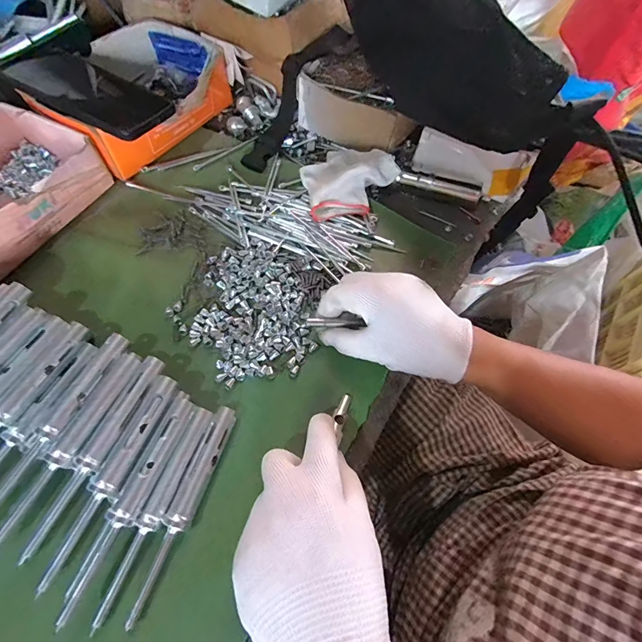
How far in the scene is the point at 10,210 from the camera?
0.318m

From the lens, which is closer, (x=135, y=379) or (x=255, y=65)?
(x=135, y=379)

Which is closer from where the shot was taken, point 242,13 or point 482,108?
point 482,108

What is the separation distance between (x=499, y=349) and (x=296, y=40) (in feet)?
1.309

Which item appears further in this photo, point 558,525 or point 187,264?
point 187,264

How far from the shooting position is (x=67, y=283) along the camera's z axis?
0.343 meters

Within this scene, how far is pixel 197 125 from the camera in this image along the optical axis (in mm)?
437

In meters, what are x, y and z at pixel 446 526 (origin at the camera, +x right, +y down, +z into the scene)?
(0.128, 0.209, 0.365)

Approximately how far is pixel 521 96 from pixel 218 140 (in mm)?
327

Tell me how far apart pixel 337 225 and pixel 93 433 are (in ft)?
0.942

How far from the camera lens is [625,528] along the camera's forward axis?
0.190 meters

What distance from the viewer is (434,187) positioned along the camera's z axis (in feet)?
1.328

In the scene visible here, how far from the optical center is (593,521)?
205 millimetres

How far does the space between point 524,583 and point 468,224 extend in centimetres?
33.5

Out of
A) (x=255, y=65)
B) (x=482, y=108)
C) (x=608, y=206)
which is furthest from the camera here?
(x=608, y=206)

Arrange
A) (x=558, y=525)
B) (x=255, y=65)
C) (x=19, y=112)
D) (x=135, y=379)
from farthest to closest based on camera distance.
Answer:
1. (x=255, y=65)
2. (x=19, y=112)
3. (x=135, y=379)
4. (x=558, y=525)

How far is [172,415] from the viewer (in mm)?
269

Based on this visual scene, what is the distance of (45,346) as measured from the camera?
0.286m

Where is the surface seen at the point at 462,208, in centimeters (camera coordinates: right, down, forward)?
(16.3, -12.9, 41.2)

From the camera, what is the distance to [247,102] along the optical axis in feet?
1.520

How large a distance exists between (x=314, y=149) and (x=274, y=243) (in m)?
0.159

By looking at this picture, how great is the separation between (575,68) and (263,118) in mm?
670

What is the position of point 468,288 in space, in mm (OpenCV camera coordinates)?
(252, -55, 610)
